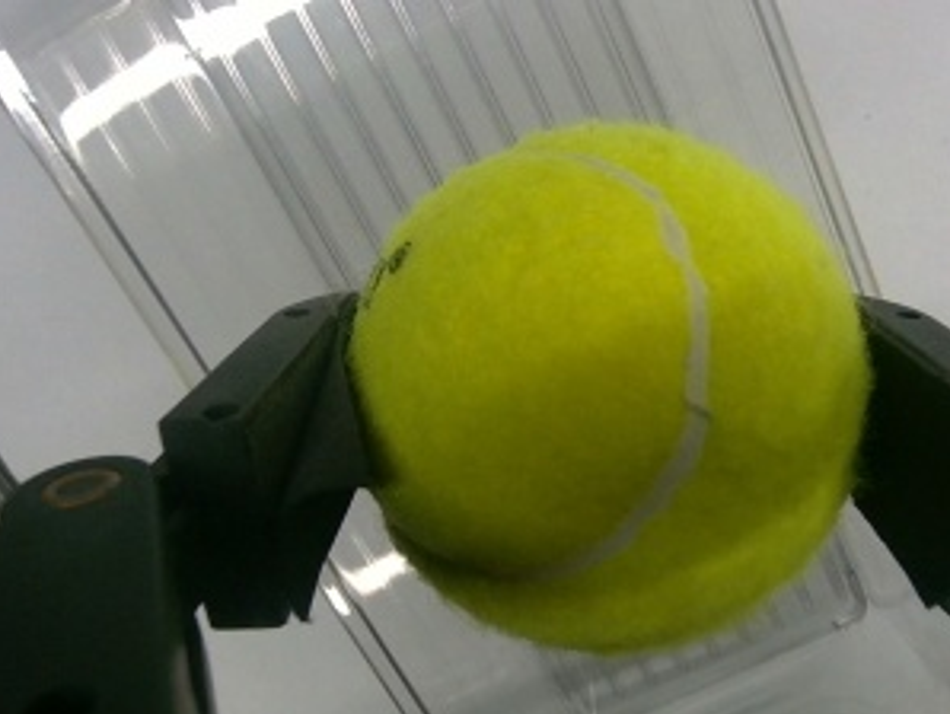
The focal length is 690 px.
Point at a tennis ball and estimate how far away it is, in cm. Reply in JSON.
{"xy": [607, 361], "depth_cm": 7.7}
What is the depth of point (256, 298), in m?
0.170
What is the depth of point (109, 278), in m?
0.167
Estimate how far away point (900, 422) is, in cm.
9.3
